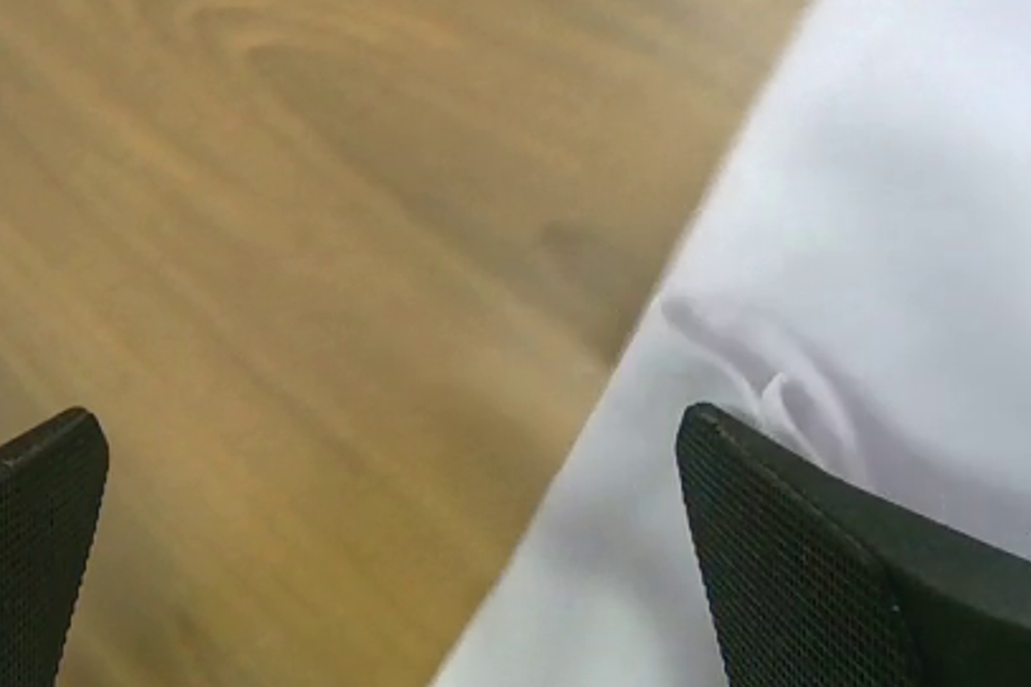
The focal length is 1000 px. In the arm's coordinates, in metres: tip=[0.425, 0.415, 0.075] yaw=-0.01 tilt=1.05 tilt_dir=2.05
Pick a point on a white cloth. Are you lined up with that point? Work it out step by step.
White cloth: at (951, 272)
Spot straight below the gripper: (567, 398)
Error right in the image ≈ 0.067 m
Error up in the image ≈ 0.022 m
Image right, in the arm's axes = (cos(yaw), sin(yaw)) = (cos(-0.01), sin(-0.01)) = (1.000, -0.010)
Image up, in the arm's axes = (-sin(yaw), cos(yaw)) = (0.010, 1.000)
Move = error right * image right + error up * image up = 0.067 * (1.000, -0.010) + 0.022 * (0.010, 1.000) = (0.067, 0.021) m
Target = tip + move = (0.425, 0.415) + (0.067, 0.021) = (0.492, 0.436) m
Length of the move = sqrt(0.067^2 + 0.021^2) = 0.070 m
Lined up (within 0.02 m)? 0.070 >= 0.02, so no
